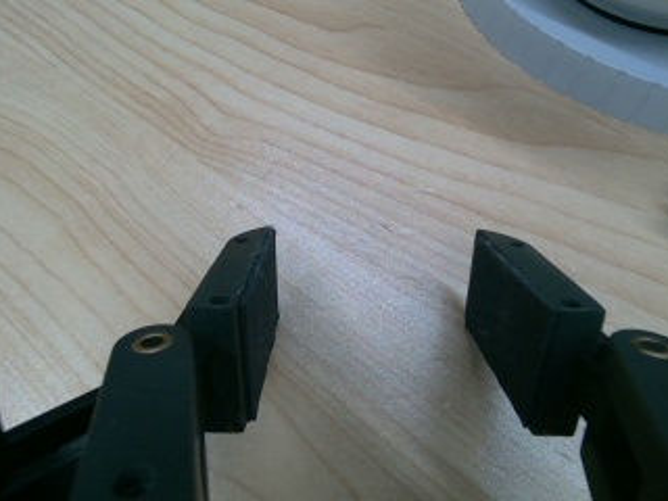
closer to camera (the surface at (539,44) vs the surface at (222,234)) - the surface at (222,234)
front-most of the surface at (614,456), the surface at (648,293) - the surface at (614,456)
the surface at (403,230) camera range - 5in
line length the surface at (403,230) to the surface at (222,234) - 2in
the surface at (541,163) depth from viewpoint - 5in
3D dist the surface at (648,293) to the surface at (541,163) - 2in
